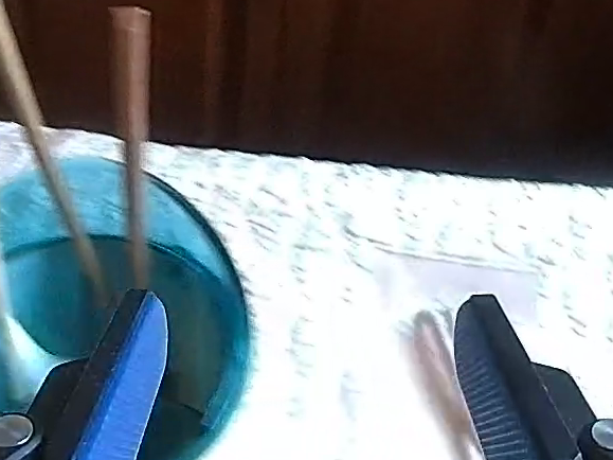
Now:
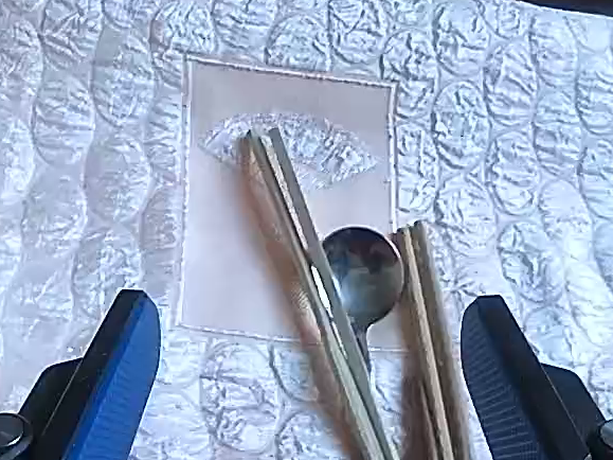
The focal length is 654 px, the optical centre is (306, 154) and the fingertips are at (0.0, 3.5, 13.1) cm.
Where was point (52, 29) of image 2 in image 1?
[258, 215]
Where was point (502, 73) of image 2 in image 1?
out of view
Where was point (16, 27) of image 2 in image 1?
[226, 210]
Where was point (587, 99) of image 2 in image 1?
out of view
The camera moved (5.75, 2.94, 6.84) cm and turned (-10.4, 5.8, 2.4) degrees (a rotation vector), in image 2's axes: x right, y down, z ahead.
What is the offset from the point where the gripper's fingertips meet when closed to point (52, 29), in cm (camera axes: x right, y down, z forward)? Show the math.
In image 1: (258, 215)
Lens distortion: too large to triangulate
Depth ~ 29.2 cm
Right of the camera ~ -12.2 cm
Down from the camera ~ -6.0 cm
Offset = (right, down, depth) - fingertips = (-12.2, -6.0, 29.2) - (0.0, 3.5, 13.1) = (-12.2, -9.5, 16.1) cm
Would the fingertips close on that exact spot? no
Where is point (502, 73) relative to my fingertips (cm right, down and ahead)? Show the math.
In image 1: out of view, so can't triangulate
Depth ~ 32.3 cm
Right of the camera ~ 10.0 cm
Down from the camera ~ -4.2 cm
Offset = (right, down, depth) - fingertips = (10.0, -4.2, 32.3) - (0.0, 3.5, 13.1) = (10.0, -7.7, 19.2) cm
Would the fingertips close on that exact spot? no
